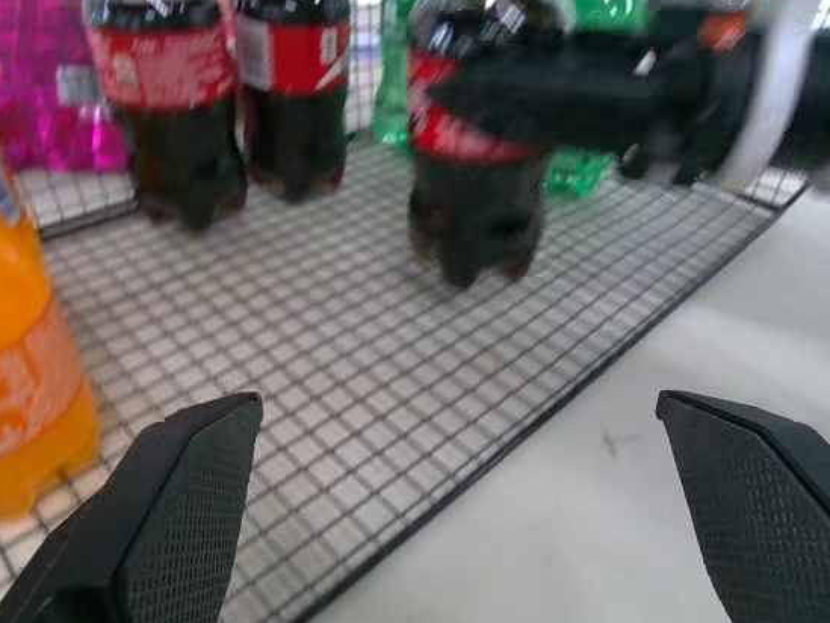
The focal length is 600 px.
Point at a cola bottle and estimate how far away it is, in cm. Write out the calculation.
Location: (159, 47)
Edge pixels: (116, 115), (236, 83)
Size in the image = √((236 - 116)² + (115 - 83)²) = 124 px
Real size ≈ 5.6 cm
Distance from the camera = focal length · real size / size in the image = 600 · 5.6 / 124 = 27.1 cm
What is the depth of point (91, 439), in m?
0.205
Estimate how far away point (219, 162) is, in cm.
29.5
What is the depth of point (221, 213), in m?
0.316
